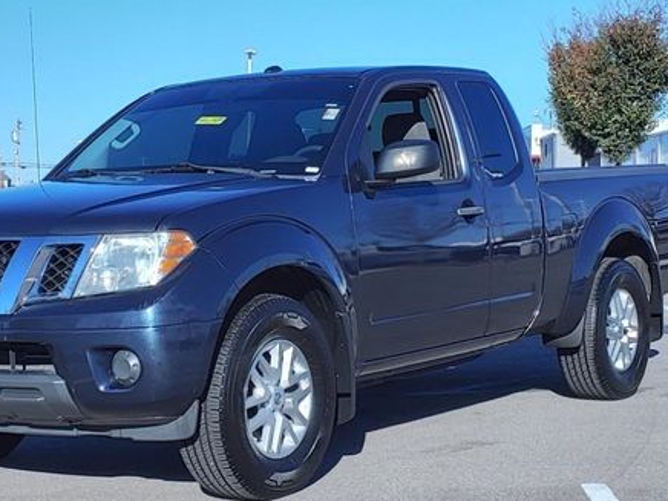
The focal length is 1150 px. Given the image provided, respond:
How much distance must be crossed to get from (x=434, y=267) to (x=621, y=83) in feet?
76.5

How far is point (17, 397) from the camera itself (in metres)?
4.68

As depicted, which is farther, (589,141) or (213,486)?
(589,141)

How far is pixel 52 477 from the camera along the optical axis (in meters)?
5.85

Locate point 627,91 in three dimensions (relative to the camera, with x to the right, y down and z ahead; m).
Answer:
(7.15, -3.89, 28.24)

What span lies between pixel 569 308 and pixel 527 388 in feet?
4.06

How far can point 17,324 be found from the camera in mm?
4613

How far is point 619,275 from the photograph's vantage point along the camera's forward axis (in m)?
7.81

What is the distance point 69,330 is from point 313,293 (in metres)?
1.37

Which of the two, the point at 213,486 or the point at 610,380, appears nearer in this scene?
the point at 213,486

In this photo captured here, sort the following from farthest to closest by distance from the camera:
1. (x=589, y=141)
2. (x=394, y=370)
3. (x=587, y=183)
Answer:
(x=589, y=141) → (x=587, y=183) → (x=394, y=370)

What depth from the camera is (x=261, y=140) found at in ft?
20.0

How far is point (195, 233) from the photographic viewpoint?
189 inches

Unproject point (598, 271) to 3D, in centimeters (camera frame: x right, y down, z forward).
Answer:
(174, 14, 767)

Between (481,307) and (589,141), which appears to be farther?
(589,141)

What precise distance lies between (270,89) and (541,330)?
2.32m

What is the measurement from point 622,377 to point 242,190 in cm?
366

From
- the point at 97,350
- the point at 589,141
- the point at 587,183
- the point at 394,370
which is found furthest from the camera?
the point at 589,141

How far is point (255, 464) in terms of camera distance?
5.04m

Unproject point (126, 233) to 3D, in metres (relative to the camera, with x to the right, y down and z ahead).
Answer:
(-0.86, -0.07, 4.72)

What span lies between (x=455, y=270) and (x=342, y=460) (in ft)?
3.89

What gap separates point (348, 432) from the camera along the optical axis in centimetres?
689

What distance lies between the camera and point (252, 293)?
5.15 meters
